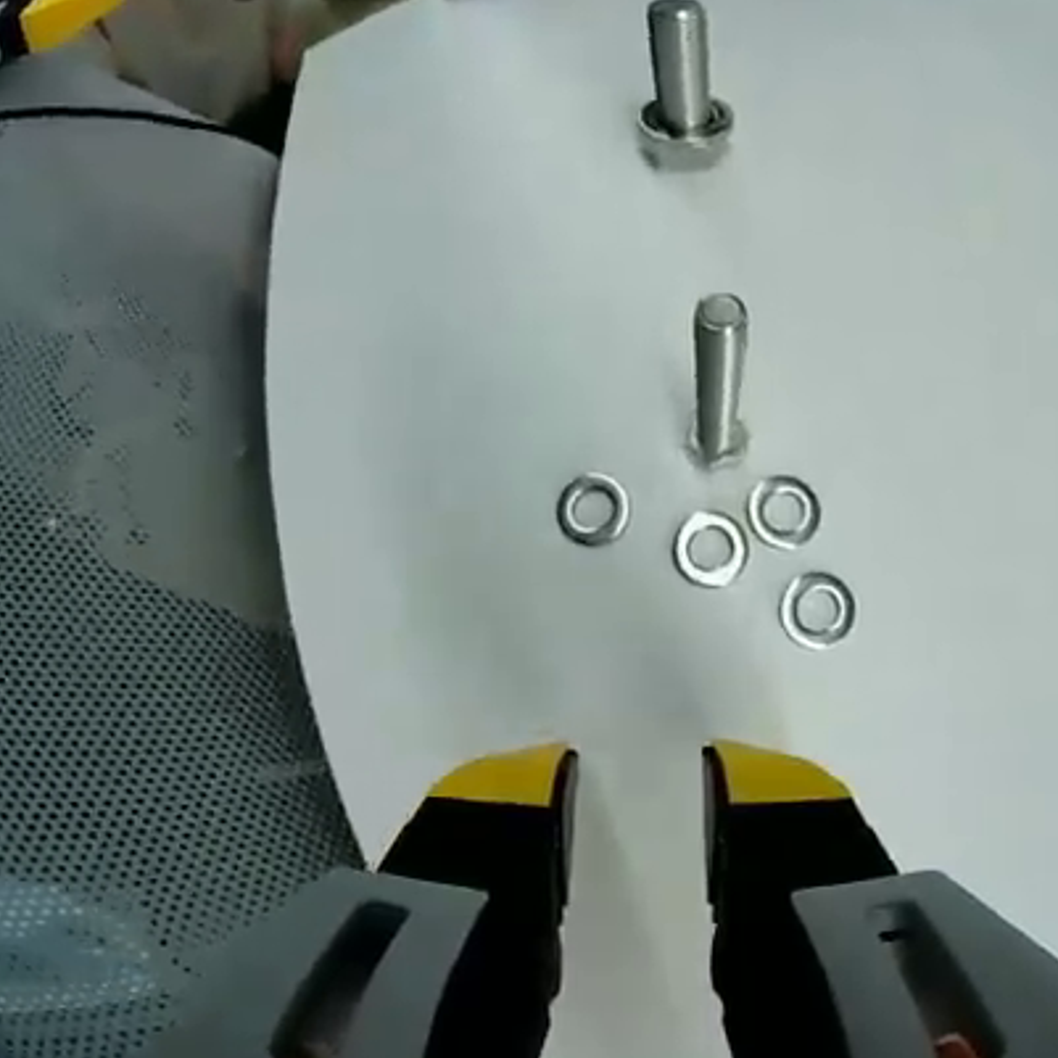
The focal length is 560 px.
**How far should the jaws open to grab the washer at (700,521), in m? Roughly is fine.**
roughly 0.02 metres

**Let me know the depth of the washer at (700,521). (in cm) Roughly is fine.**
The washer at (700,521) sits about 15 centimetres away.

